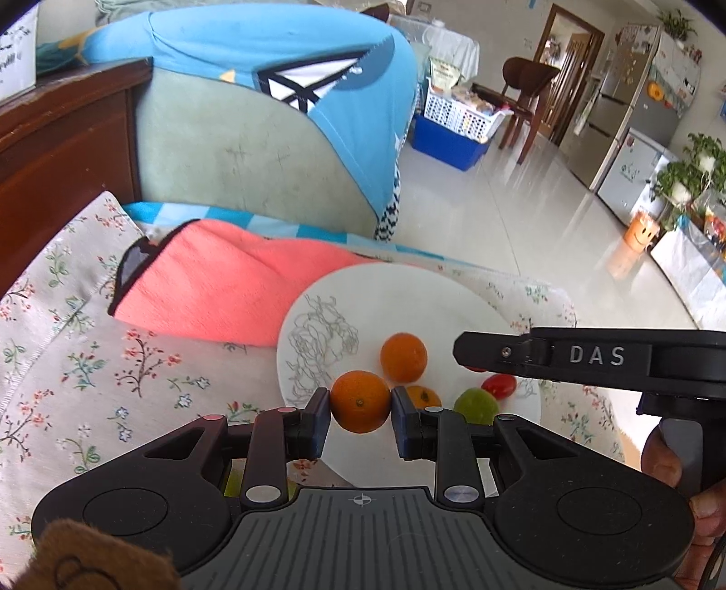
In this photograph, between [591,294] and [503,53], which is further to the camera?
[503,53]

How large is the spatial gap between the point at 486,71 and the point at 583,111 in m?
1.426

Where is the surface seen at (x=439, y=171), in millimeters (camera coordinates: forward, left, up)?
(1504, -360, 686)

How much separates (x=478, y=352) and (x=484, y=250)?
1.000 m

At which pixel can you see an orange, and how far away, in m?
(361, 402), 0.141 m

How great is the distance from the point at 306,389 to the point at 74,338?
7.78 inches

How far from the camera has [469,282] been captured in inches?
13.99

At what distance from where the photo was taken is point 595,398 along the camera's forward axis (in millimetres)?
278

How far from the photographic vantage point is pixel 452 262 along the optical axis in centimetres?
37.7

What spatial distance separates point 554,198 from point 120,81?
87.38 inches

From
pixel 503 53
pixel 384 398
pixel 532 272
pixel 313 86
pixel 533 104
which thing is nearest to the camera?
pixel 384 398

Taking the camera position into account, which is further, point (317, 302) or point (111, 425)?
point (317, 302)

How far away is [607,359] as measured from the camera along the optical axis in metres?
0.086

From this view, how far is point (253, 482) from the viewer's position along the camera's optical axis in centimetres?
6.5

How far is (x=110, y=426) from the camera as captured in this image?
0.164 meters

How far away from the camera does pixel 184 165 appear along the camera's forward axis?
0.334 metres

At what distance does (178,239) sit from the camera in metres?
0.241

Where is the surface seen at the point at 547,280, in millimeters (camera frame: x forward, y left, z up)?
(1061, -643, 118)
